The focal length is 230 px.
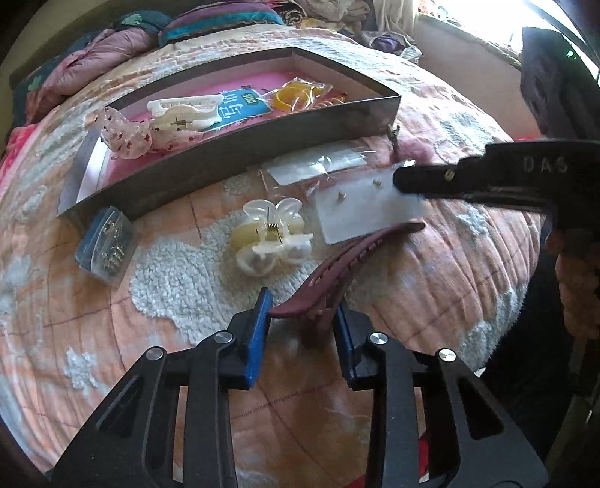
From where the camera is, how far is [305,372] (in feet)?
0.337

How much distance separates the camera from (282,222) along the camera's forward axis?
123 mm

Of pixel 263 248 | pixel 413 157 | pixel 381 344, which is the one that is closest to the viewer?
pixel 381 344

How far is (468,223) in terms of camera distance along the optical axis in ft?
0.496

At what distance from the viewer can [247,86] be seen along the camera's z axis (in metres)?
0.244

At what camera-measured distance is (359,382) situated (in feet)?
0.209

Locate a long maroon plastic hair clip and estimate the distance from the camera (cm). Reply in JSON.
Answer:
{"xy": [338, 270], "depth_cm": 10.8}

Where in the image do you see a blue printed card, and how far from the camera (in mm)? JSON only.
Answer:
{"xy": [240, 107], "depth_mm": 208}

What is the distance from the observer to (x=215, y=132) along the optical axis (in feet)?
0.612

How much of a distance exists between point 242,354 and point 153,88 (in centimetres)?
34.2

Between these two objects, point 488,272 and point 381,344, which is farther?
point 488,272

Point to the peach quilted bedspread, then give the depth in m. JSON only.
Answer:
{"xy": [150, 338], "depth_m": 0.102}

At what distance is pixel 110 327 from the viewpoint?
99 millimetres

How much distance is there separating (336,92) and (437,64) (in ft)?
5.439

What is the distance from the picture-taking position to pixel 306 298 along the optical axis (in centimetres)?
10.0

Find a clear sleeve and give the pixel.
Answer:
(368, 203)

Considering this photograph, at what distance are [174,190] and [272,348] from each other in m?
0.119

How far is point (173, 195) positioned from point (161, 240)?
0.033 m

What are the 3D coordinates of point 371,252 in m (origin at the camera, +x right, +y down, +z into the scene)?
(0.039, 0.007, 0.121)

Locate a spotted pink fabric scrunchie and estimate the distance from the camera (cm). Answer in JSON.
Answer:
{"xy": [124, 133], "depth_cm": 12.1}

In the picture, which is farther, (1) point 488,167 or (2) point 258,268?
(2) point 258,268

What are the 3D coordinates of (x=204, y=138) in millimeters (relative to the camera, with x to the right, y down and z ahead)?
(-85, -91, 182)
